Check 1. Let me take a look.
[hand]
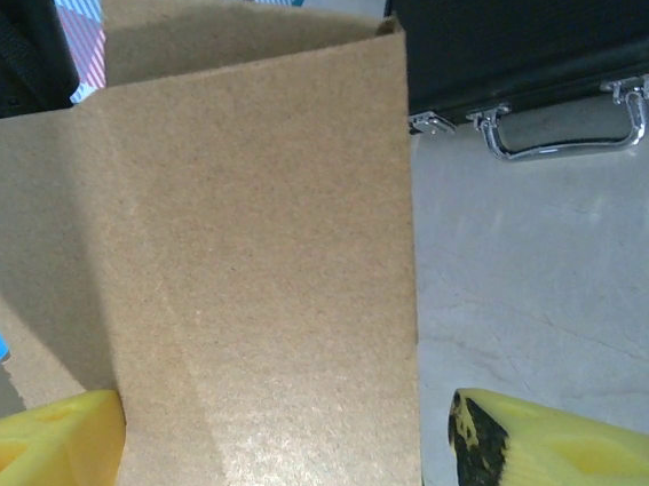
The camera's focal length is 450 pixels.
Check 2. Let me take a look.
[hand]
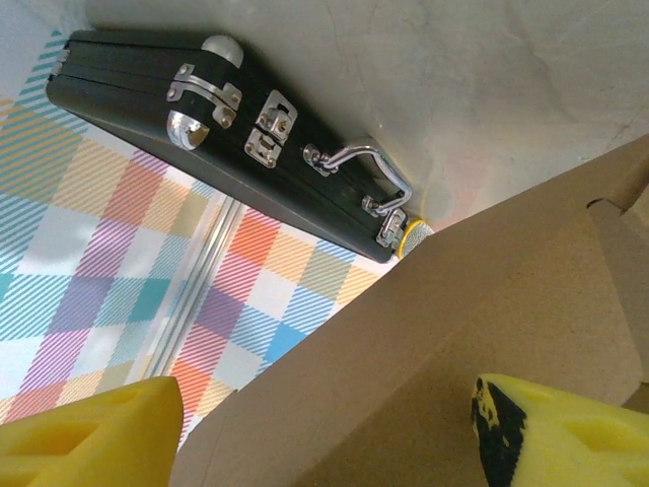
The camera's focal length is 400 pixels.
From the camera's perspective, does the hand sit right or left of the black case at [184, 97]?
Right
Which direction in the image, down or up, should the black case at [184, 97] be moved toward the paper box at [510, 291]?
Down
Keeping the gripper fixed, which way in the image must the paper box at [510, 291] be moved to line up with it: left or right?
Left
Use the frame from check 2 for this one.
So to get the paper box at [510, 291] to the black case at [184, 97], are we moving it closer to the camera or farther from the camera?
Farther
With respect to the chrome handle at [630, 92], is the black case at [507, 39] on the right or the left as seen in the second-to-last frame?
Left
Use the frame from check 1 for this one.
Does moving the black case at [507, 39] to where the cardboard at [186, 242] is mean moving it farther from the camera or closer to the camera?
Closer
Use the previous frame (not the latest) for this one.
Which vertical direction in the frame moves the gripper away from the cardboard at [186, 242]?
Down
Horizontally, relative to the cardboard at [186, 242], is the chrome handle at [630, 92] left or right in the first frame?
Right
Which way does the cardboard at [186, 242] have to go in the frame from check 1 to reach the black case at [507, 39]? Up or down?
Up
